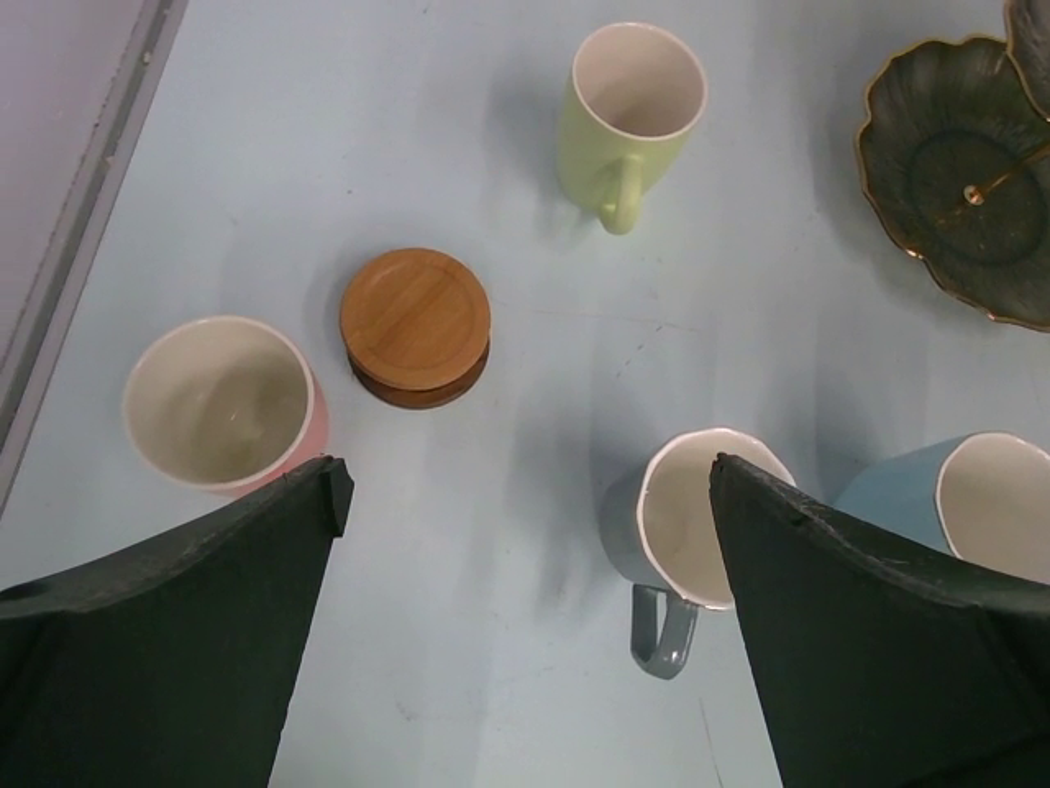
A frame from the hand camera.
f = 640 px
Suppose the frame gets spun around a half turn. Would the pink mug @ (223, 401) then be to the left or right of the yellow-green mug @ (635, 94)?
Right
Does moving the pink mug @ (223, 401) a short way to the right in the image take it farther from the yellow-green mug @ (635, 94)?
No
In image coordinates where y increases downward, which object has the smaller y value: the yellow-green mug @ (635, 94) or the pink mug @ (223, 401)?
The yellow-green mug
